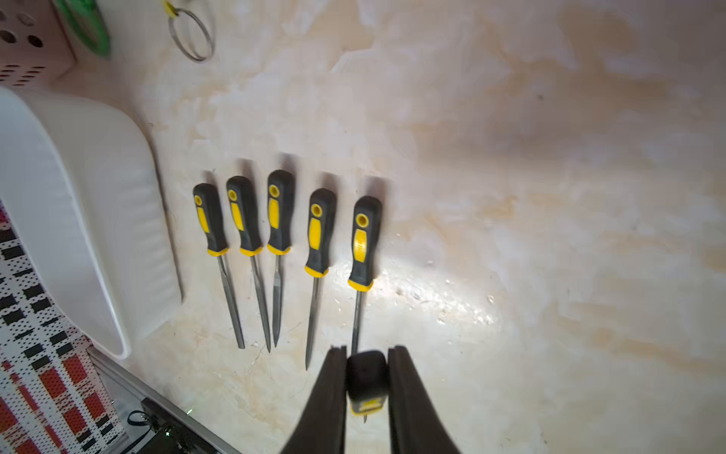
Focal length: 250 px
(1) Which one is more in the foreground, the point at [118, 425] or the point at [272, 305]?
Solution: the point at [272, 305]
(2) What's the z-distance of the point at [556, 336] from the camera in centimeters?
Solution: 14.3cm
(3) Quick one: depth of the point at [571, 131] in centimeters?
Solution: 11.2cm
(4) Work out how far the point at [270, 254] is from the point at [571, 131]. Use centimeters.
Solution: 21.2cm
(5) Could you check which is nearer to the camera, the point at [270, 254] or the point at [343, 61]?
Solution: the point at [343, 61]
